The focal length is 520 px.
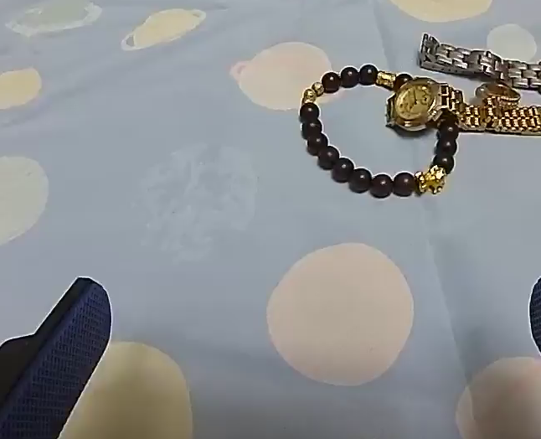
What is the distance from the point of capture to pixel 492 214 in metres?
0.170

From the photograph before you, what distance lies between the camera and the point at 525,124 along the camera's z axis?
0.184 meters

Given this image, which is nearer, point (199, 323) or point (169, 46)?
point (199, 323)

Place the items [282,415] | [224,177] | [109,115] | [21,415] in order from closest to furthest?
1. [21,415]
2. [282,415]
3. [224,177]
4. [109,115]

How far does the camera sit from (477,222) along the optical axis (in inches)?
6.68

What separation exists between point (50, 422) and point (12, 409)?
0.051 feet

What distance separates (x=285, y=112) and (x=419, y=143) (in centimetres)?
5.6

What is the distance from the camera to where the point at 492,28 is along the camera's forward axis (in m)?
0.216

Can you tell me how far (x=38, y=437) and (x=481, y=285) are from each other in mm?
135

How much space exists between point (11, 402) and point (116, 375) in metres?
0.092

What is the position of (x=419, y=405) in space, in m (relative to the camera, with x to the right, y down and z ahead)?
(0.042, 0.056, 0.144)

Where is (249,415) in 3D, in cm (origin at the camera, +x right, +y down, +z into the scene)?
(-0.7, 6.0, 15.2)

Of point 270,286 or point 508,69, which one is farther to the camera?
point 508,69

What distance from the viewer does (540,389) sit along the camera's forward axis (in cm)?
13.7

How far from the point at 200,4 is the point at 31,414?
0.232 m

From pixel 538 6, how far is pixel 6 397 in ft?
0.874

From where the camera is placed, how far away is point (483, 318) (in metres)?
0.153

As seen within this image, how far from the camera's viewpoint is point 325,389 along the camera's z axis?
0.497 ft

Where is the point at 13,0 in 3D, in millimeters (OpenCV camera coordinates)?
(-180, -141, 302)

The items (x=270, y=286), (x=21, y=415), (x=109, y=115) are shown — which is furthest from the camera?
(x=109, y=115)

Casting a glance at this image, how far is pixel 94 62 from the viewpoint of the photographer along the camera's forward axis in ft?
0.815

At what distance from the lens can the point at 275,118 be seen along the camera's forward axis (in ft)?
0.686
